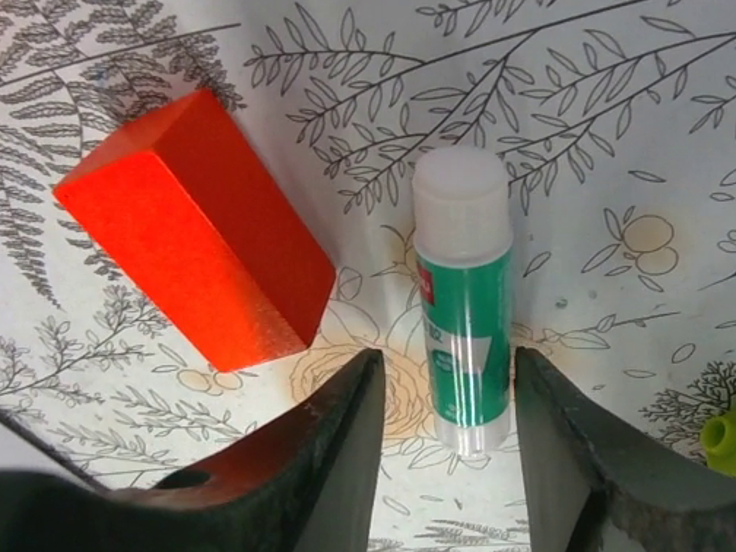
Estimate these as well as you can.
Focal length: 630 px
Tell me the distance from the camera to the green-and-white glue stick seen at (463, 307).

about 12.6 cm

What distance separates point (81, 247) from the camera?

about 16.1 cm

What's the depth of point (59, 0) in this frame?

about 12.1 cm

